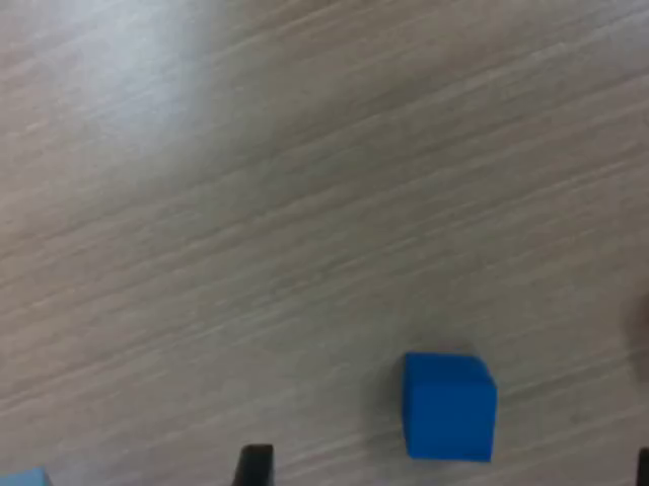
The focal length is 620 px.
**Question:** How far does the camera sit from the spot at pixel <426, 161> (cm)? Roughly is fine. Format: JSON
**Answer:** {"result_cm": 20}

**Question:** Please tell me the depth of the spot at pixel <510, 125> as seen from the camera. Answer in cm. Roughly is fine. Format: JSON
**Answer:** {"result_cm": 20}

**Question:** How far away does the spot at pixel <143, 337> sit from the point where this was shot (cm)? Roughly is fine. Format: JSON
**Answer:** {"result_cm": 22}

**Question:** Tell me the distance from the viewpoint to the spot at pixel <200, 298>. Answer in cm. Roughly is fine. Format: JSON
**Answer:** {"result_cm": 22}

**Question:** Looking at this photo, what's the depth of the spot at pixel <32, 468> (cm)? Roughly is fine. Format: JSON
**Answer:** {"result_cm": 23}

**Question:** Range to the spot at pixel <359, 100> (cm)? Roughly is fine. Format: JSON
**Answer:** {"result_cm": 20}

**Question:** Tell me how far into the scene the spot at pixel <318, 161> sits, measured from the camera. Answer in cm. Roughly is fine. Format: JSON
**Answer:** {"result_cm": 21}

